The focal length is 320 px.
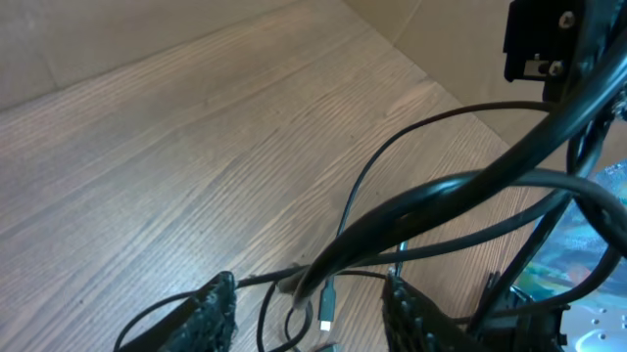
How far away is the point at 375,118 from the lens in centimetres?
71.5

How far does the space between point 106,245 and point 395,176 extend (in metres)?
0.504

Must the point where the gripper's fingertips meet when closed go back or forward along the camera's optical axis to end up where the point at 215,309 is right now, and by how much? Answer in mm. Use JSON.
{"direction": "back", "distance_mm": 20}

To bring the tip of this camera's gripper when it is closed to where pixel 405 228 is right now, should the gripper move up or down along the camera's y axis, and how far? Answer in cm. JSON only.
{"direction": "up", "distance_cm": 1.8}

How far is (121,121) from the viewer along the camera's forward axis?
499 millimetres

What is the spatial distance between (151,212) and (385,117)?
1.698 ft

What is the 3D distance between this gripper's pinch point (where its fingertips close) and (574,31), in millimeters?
175

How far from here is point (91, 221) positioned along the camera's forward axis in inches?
16.41

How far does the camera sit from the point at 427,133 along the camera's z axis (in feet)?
2.477

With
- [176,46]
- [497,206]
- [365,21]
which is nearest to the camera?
[176,46]

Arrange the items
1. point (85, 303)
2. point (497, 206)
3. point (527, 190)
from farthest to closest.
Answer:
point (527, 190) > point (497, 206) > point (85, 303)

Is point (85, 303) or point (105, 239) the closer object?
point (85, 303)

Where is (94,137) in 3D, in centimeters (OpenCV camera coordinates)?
(-32.9, -5.8, 47.1)

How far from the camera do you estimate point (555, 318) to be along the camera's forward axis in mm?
397

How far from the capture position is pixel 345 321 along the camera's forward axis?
1.547 ft

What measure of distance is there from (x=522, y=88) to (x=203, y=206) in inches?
30.13

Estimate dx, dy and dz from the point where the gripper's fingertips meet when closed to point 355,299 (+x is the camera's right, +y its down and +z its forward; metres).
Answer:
(0.064, 0.158, 0.397)

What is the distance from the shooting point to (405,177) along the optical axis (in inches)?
25.91

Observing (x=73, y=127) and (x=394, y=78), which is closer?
(x=73, y=127)

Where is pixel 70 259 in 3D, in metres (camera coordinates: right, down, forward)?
(-0.301, 0.103, 0.388)

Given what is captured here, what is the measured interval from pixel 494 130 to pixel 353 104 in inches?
16.74

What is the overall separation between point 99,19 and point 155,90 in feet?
0.414

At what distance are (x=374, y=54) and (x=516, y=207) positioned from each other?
0.517m

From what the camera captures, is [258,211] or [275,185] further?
[275,185]

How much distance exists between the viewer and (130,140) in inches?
19.27

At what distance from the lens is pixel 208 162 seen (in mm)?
518

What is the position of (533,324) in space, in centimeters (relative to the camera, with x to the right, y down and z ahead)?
(28.9, 19.5, 41.5)
